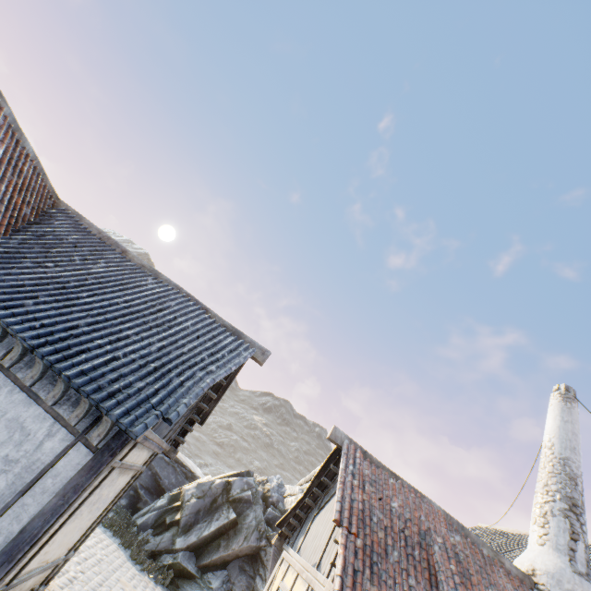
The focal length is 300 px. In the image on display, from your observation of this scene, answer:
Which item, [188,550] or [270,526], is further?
[270,526]

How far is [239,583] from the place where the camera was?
424 inches

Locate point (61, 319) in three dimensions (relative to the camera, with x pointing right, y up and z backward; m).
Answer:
(-4.07, -0.41, -5.14)

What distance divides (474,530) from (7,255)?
2003 centimetres

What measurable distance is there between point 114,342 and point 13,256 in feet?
9.29

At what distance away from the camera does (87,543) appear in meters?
8.70

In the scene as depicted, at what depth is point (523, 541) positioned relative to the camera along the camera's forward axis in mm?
11391

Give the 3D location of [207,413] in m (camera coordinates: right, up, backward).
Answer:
(-2.41, -3.22, -8.09)

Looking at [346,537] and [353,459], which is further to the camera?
[353,459]

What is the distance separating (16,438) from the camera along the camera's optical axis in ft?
14.9

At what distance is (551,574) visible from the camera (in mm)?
7074

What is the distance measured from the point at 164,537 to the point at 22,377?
408 inches

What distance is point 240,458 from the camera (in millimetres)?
60188

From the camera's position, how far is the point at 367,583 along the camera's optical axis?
4.84 m

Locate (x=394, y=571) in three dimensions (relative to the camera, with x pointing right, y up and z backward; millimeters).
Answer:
(1820, -5054, -5418)

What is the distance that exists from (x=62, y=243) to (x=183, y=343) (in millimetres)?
4079

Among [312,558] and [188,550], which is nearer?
[312,558]

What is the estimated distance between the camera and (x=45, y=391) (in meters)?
4.94

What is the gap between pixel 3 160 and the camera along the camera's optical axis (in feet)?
21.1

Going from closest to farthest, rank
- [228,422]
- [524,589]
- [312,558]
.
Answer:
1. [312,558]
2. [524,589]
3. [228,422]

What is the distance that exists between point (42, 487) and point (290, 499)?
1185 cm

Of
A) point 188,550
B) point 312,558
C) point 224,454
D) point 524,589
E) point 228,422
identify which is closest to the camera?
point 312,558

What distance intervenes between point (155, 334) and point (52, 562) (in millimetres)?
4228
